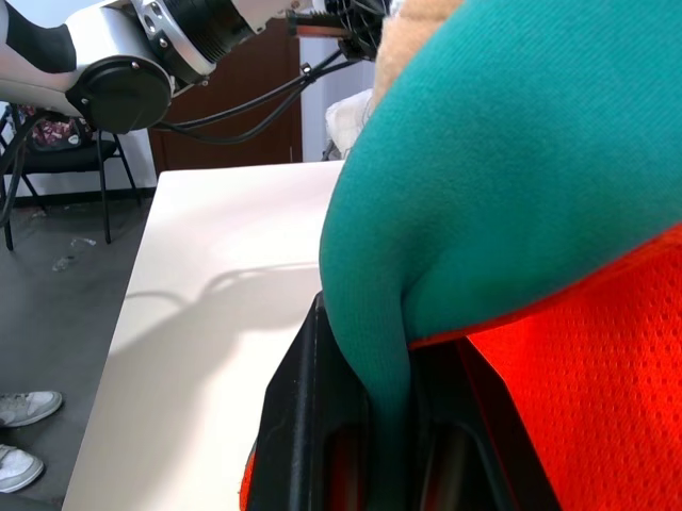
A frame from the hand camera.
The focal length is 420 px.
Comparing how far the spot at column 157, row 229 and the spot at column 420, row 491 are from the camera, the nearer is the spot at column 420, row 491.
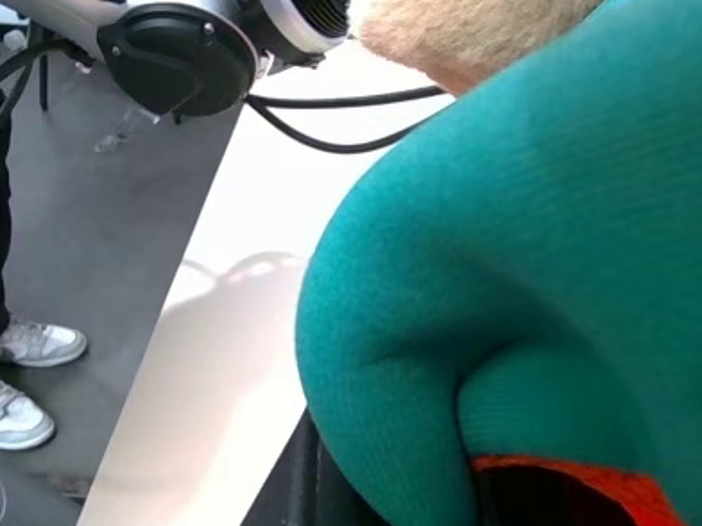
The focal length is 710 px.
Comparing how far the spot at column 371, row 331 and the spot at column 217, row 29 are from the camera, the nearer is the spot at column 371, row 331.
